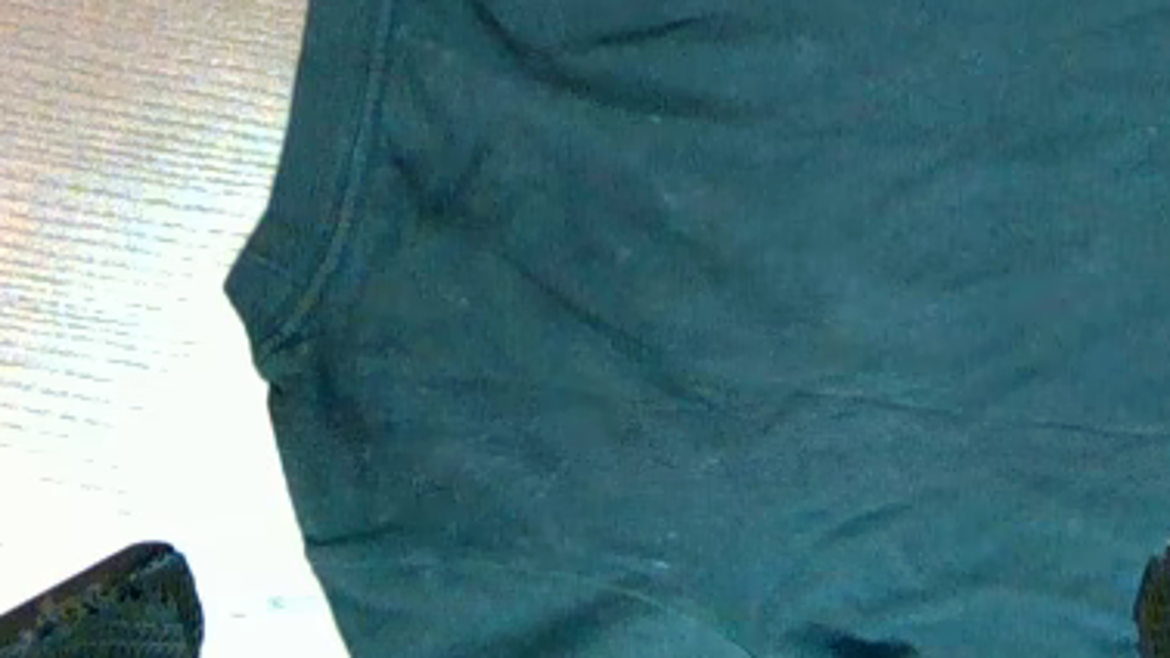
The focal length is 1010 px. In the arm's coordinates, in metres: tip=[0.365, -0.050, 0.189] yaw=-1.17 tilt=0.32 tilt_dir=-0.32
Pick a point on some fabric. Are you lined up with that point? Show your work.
Fabric: pixel (963, 193)
Spot straight below the gripper: (521, 206)
Error right in the image ≈ 0.134 m
Error up in the image ≈ 0.000 m
Image right, in the arm's axes = (cos(yaw), sin(yaw)) = (cos(-1.17), sin(-1.17)) = (0.390, -0.921)
Image up, in the arm's axes = (-sin(yaw), cos(yaw)) = (0.921, 0.390)
Move = error right * image right + error up * image up = 0.134 * (0.390, -0.921) + 0.000 * (0.921, 0.390) = (0.052, -0.123) m
New position = tip + move = (0.365, -0.050) + (0.052, -0.123) = (0.417, -0.173) m
Length of the move = sqrt(0.052^2 + (-0.123)^2) = 0.134 m
Lined up (within 0.02 m)? 0.134 >= 0.02, so no
